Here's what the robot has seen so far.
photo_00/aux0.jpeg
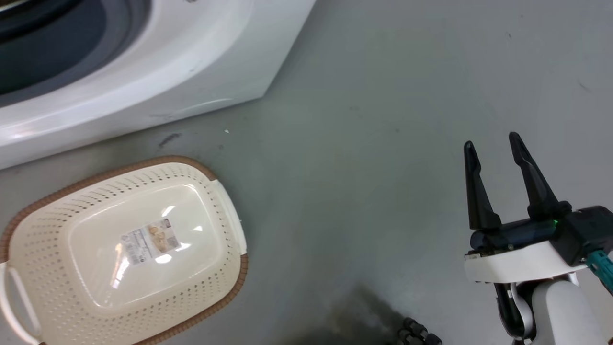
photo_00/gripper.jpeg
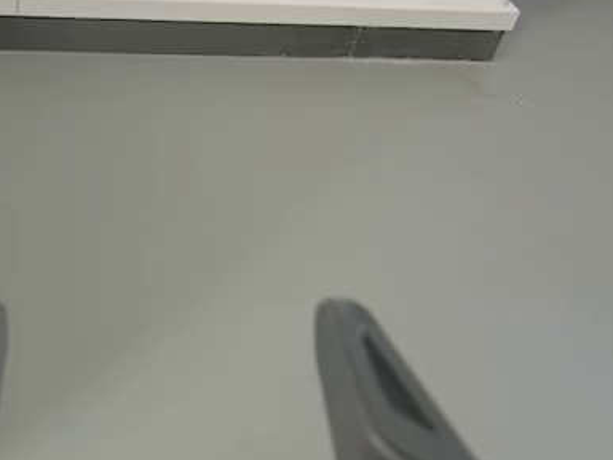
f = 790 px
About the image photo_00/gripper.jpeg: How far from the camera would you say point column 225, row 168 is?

~81.0 centimeters

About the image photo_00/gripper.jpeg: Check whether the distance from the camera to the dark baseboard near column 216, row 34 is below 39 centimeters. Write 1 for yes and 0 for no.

0

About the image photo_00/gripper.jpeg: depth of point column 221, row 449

~56.9 centimeters

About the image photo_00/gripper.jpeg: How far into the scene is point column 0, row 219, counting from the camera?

~69.1 centimeters

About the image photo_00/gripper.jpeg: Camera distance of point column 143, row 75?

~90.2 centimeters

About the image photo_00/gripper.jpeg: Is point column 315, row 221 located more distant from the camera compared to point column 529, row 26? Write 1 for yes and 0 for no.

0

